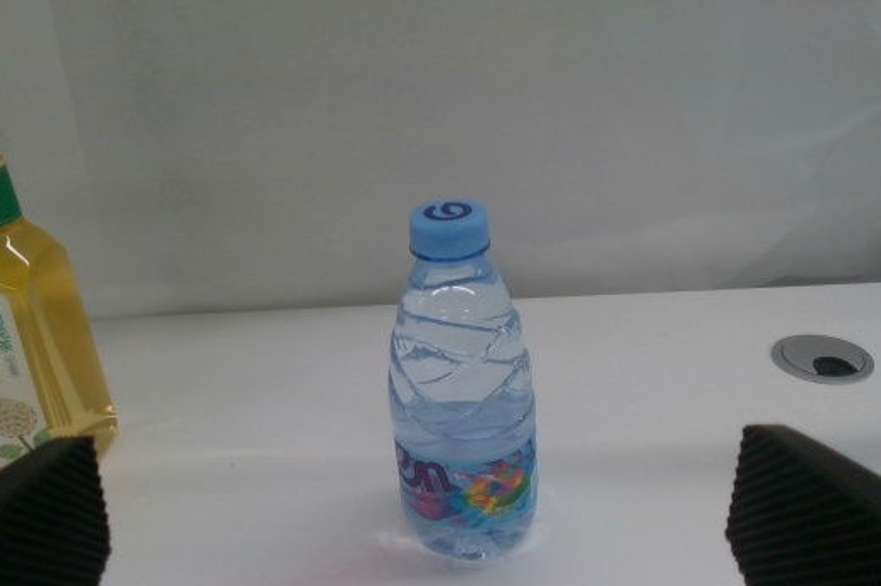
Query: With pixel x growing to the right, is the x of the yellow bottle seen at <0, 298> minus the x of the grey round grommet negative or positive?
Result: negative
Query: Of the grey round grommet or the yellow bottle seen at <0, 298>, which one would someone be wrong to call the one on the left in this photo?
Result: the grey round grommet
